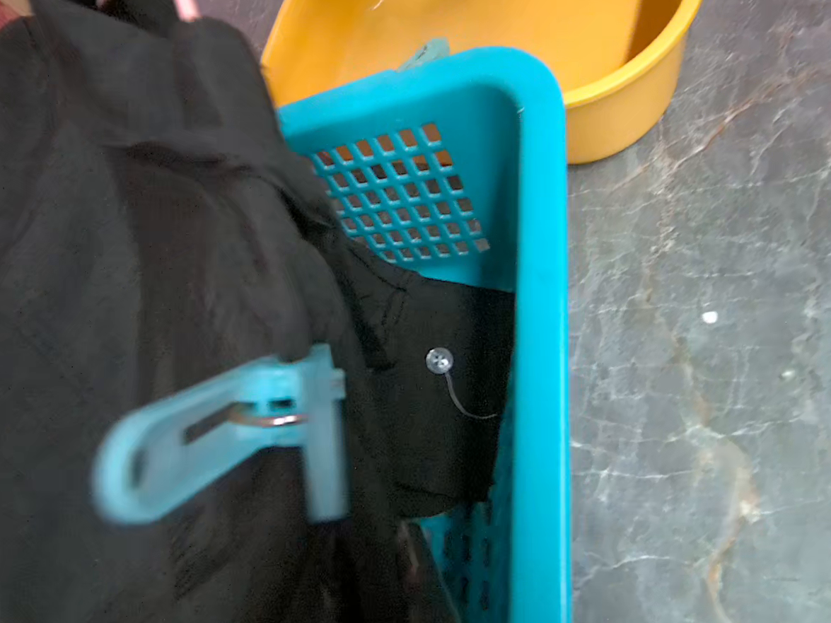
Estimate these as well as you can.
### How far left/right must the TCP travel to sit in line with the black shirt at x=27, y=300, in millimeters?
Seen from the wrist camera, the black shirt at x=27, y=300 is offset from the fingertips by 108 mm to the left.

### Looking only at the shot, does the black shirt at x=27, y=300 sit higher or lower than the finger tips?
In the shot, the black shirt at x=27, y=300 appears higher than the finger tips.

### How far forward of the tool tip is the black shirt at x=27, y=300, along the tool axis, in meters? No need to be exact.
In the pointing direction, the distance still to close between the jaws and the black shirt at x=27, y=300 is 0.07 m.

